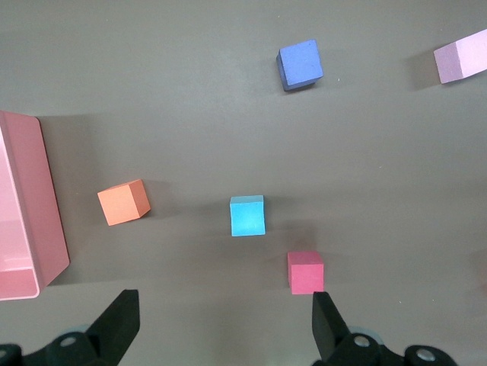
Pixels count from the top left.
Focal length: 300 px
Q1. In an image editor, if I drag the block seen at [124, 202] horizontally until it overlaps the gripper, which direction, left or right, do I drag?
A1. right

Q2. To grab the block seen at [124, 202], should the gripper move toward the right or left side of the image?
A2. left

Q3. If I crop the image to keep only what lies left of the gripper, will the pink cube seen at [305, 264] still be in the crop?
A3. no

